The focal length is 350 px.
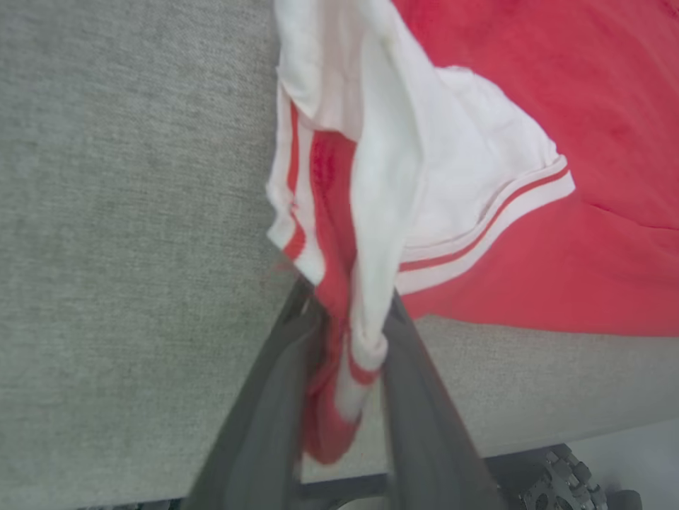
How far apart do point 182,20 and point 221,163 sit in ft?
0.16

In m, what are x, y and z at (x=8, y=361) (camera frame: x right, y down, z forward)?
(-0.097, 0.031, 0.103)

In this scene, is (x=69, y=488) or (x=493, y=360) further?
(x=493, y=360)

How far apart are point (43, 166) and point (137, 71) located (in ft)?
0.13

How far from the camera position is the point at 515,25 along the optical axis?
0.16m

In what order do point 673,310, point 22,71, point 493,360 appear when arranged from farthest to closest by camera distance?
point 673,310 → point 493,360 → point 22,71

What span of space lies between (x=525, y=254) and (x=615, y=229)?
6.2cm

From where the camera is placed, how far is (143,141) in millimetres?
112

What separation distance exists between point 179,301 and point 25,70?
0.08 m

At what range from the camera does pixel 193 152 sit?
0.12 metres

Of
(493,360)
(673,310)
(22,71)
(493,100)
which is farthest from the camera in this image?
(673,310)

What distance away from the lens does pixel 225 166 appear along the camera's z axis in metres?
0.12

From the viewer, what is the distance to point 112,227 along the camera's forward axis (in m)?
0.11

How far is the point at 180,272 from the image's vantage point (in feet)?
0.38

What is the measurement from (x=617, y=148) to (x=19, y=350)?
282 millimetres

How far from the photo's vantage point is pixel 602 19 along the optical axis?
182 millimetres

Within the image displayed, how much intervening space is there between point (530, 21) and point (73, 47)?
194 millimetres

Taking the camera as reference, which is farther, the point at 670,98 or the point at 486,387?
the point at 670,98

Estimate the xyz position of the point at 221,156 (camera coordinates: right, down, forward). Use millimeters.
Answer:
(-40, -34, 120)

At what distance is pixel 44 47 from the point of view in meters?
0.10

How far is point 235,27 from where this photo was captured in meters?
0.12

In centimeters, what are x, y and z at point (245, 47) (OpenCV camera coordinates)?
(-3.3, -7.4, 12.2)

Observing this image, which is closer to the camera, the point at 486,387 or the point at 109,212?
the point at 109,212
